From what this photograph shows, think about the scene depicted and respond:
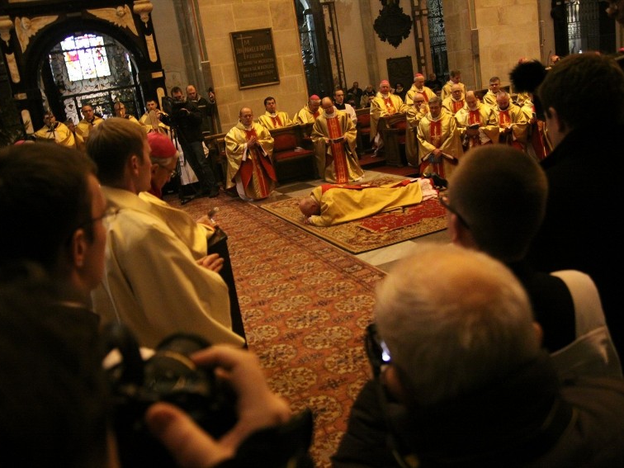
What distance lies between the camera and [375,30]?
16.9 metres

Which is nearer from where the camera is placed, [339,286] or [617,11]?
[617,11]

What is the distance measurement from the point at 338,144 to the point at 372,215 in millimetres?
3400

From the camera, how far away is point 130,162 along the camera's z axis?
2151mm

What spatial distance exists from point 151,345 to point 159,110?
970cm

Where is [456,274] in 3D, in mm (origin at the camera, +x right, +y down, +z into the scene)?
(210, 59, 841)

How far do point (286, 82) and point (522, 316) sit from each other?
1182 cm

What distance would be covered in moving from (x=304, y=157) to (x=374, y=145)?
2.13m

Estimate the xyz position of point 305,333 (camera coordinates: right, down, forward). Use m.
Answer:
(-0.04, 0.69, 4.02)

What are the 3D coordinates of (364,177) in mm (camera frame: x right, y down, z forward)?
(935, -1001, 10342)

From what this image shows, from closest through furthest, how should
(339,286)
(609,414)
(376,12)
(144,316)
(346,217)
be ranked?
(609,414) < (144,316) < (339,286) < (346,217) < (376,12)

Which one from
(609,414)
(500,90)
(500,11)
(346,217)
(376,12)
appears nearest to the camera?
(609,414)

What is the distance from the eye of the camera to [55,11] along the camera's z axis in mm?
10859

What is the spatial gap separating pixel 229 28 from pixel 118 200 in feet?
33.6

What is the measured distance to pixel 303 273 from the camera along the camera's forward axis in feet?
17.5

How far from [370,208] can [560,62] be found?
5.34 metres

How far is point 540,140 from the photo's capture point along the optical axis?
8.96 metres

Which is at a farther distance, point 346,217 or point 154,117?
point 154,117

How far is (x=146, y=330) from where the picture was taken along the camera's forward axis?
2140 mm

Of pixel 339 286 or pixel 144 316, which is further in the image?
pixel 339 286

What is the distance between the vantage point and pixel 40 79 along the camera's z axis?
13.1 metres

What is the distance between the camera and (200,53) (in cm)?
1166

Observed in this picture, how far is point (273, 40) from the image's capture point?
11.9 metres
